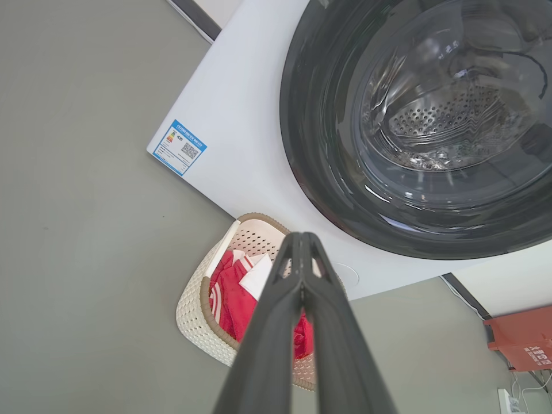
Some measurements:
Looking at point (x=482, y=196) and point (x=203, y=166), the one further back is point (x=203, y=166).
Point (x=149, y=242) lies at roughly 49.3 centimetres from the camera.
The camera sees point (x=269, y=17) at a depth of 31.7 centimetres.
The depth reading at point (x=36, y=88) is 49.2 centimetres.
